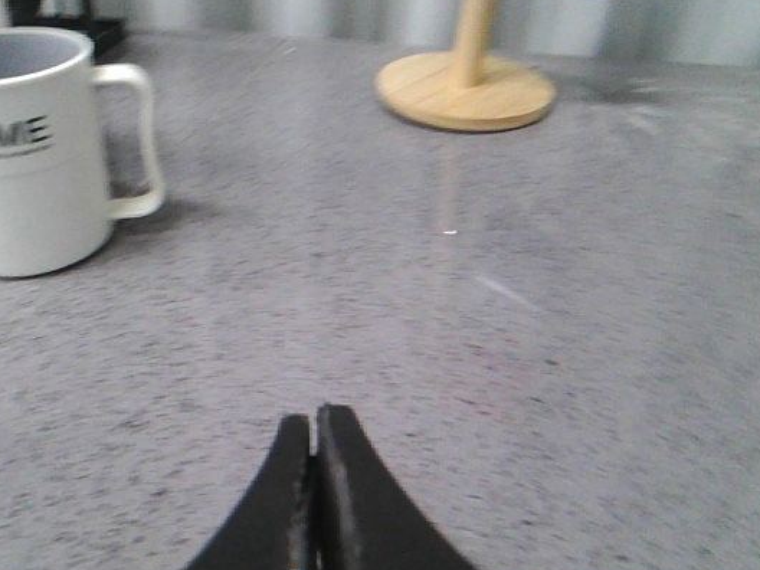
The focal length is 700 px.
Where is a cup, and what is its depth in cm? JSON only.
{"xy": [0, 100], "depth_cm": 27.7}
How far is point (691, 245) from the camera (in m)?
0.353
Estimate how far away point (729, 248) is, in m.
0.350
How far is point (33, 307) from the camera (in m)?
0.316
